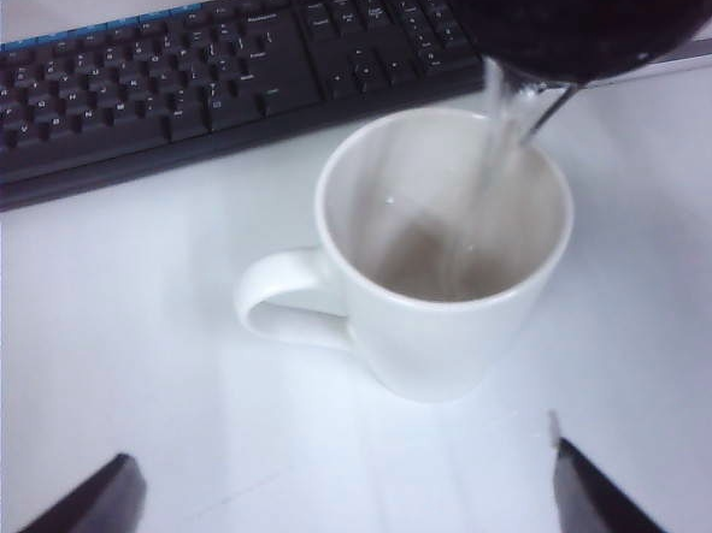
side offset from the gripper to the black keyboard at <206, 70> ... left by 11.7 centimetres
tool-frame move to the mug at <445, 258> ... right by 3.2 centimetres / down by 5.8 centimetres / forward by 17.0 centimetres
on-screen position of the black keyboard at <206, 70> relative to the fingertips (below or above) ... above
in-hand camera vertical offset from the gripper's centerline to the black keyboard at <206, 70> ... up by 0.6 centimetres
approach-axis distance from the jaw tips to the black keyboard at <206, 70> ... 30.3 centimetres
